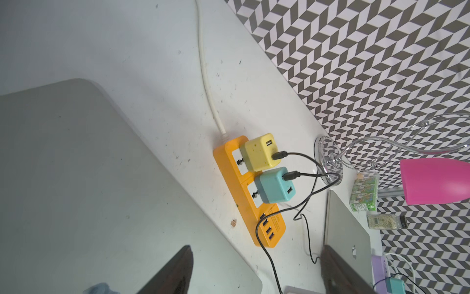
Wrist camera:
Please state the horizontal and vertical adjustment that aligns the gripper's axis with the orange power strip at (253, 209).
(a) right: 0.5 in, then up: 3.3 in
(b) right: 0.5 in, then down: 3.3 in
(b) right: 0.5 in, then down: 3.3 in

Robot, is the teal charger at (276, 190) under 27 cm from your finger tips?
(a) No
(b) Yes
(b) Yes

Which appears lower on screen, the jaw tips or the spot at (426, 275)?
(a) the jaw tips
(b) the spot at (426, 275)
(b) the spot at (426, 275)

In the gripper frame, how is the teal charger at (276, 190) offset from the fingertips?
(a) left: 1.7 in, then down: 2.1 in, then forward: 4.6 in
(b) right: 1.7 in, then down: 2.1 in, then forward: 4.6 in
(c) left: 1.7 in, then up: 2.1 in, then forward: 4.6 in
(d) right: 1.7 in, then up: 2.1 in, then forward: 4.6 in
(b) right: 1.7 in, then down: 2.1 in, then forward: 4.6 in

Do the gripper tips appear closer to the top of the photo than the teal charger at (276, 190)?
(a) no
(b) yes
(a) no

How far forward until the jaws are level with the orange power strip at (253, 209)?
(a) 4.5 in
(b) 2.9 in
(a) 4.5 in

